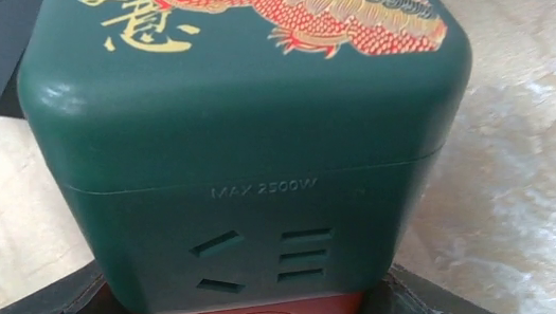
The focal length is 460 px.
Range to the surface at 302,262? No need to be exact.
Roughly 9 cm.

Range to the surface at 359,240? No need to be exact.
Roughly 8 cm.

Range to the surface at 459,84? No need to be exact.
Roughly 6 cm.

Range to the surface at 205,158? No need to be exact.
Roughly 6 cm.

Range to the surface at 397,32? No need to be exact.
Roughly 6 cm.

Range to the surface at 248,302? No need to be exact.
Roughly 10 cm.

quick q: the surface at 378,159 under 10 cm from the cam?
Yes.

